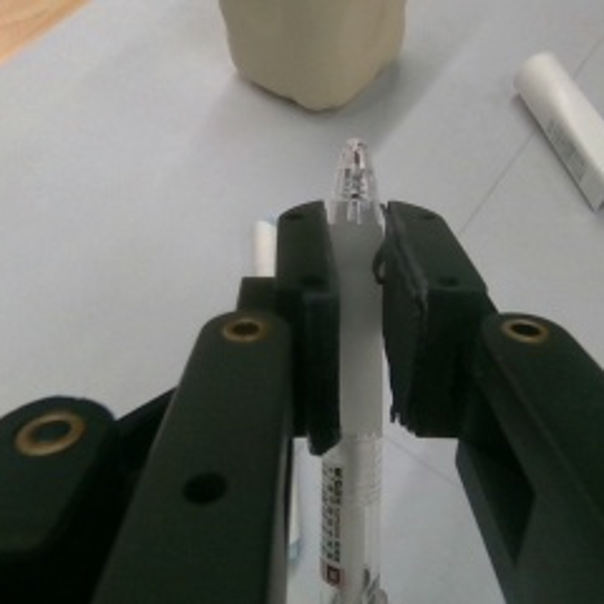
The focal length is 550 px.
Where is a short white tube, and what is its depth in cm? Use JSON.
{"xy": [577, 124], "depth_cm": 26.1}
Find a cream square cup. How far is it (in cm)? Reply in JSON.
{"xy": [313, 44], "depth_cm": 25.7}
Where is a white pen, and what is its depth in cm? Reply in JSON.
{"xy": [358, 295], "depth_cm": 10.3}
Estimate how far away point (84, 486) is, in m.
0.06
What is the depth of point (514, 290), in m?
0.24
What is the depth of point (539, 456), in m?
0.06
